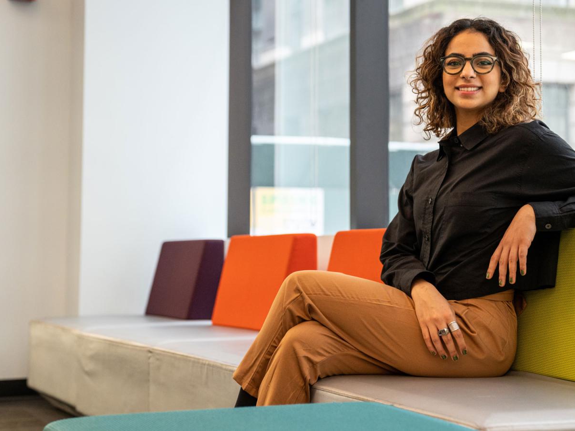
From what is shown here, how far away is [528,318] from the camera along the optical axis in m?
1.99

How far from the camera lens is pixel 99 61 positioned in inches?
176

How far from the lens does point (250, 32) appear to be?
481 cm

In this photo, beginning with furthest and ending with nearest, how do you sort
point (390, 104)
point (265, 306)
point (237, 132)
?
1. point (237, 132)
2. point (390, 104)
3. point (265, 306)

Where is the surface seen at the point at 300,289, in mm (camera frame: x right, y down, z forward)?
(30, 174, 1901)

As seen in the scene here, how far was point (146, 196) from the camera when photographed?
4.52 metres

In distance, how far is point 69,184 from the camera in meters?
4.61

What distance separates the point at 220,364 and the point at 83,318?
197cm

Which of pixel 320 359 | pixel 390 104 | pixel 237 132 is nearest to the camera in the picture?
pixel 320 359

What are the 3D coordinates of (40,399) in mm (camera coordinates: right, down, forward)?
(-1346, 1002, 4448)

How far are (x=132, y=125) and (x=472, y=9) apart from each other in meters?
1.97

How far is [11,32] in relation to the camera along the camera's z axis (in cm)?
455

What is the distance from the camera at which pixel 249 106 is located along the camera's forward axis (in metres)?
4.73

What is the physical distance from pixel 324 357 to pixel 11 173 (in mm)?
3128

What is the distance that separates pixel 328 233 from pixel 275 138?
0.74m

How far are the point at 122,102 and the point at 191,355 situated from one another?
224 cm

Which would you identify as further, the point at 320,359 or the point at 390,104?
the point at 390,104

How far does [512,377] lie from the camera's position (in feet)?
6.24

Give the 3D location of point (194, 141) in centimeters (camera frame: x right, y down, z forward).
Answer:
(-53, -42, 466)

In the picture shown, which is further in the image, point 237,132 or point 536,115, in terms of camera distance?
point 237,132

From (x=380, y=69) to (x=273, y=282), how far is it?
112 cm

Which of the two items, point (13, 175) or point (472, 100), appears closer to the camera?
point (472, 100)

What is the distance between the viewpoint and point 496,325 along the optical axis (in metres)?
1.86
